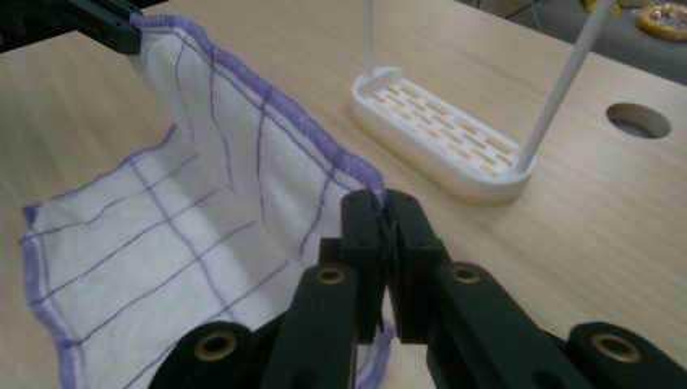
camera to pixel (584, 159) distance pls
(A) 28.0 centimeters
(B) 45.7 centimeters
A
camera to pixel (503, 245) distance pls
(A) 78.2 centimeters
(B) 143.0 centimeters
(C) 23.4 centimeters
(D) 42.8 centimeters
C
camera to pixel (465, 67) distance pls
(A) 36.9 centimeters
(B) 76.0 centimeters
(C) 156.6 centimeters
A
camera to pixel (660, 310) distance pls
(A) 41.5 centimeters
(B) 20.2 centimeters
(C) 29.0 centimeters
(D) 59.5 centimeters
B
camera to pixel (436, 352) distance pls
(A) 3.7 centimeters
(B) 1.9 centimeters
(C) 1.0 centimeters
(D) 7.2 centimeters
D
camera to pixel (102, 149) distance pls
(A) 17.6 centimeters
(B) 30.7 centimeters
B
